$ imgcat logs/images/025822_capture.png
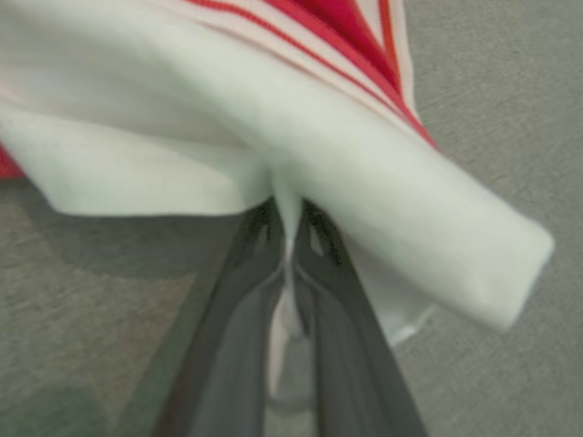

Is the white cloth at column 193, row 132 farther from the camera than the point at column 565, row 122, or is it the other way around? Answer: The point at column 565, row 122
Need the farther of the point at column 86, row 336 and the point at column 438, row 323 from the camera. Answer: The point at column 438, row 323
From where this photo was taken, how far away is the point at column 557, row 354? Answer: 7 in
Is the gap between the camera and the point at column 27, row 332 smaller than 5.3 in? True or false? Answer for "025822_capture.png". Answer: True
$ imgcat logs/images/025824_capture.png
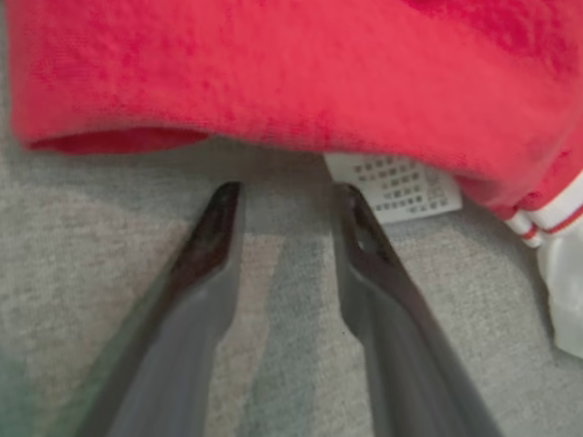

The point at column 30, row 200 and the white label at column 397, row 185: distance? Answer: 3 in
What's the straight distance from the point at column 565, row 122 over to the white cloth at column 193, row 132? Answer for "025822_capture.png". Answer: 8 in
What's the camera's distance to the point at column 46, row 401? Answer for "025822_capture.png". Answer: 4 in
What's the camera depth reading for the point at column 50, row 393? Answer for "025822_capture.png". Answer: 4 in
